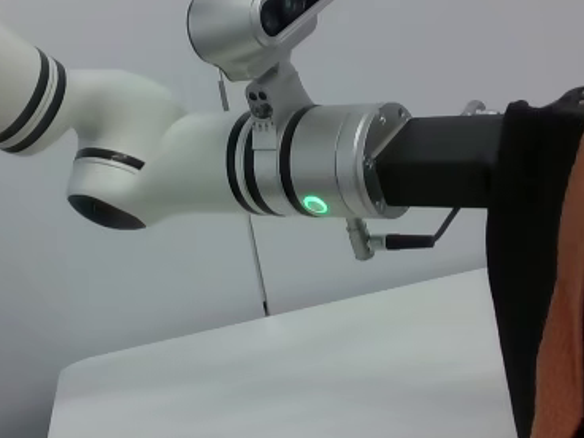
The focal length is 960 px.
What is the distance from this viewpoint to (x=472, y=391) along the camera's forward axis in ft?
2.06

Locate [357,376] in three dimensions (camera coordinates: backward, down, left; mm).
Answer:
(-685, 112, -47)

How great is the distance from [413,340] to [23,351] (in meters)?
0.34

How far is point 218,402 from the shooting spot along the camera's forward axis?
0.68 meters

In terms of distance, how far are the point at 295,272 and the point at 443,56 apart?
0.752 ft

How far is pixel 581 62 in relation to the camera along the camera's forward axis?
875 mm

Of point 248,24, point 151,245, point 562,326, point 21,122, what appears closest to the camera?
point 562,326

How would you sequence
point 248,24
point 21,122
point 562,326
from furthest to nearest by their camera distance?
point 21,122
point 248,24
point 562,326

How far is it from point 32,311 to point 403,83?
380mm

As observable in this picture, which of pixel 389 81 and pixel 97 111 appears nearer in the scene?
pixel 97 111

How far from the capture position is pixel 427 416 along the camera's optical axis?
59.8 cm

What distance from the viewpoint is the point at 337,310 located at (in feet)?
2.80

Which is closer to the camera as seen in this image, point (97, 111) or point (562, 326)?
point (562, 326)

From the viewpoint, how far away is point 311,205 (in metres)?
0.49

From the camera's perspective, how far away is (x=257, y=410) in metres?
0.65

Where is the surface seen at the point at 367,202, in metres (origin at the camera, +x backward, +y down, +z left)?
(-0.473, -0.008, -0.037)

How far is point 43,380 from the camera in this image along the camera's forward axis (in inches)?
32.74

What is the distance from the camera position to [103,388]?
0.75 meters

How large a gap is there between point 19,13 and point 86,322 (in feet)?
0.88

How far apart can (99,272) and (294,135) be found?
1.266 feet

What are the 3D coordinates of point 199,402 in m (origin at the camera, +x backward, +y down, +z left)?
(-0.687, 0.132, 0.067)

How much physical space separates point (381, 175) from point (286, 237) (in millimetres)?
394

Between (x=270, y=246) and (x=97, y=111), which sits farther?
(x=270, y=246)
